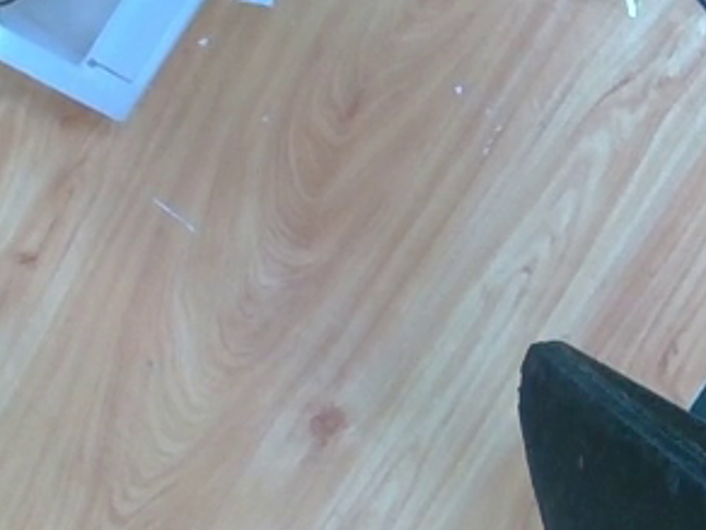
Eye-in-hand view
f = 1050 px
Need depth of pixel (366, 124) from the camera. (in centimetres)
About 42 centimetres.

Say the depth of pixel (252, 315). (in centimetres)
Around 43 centimetres.

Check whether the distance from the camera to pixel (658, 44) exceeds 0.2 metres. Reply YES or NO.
YES.

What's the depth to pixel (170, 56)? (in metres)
0.42 metres from the camera.

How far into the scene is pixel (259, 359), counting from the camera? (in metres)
0.43 metres.

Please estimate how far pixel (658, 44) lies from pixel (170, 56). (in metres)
approx 0.19 metres

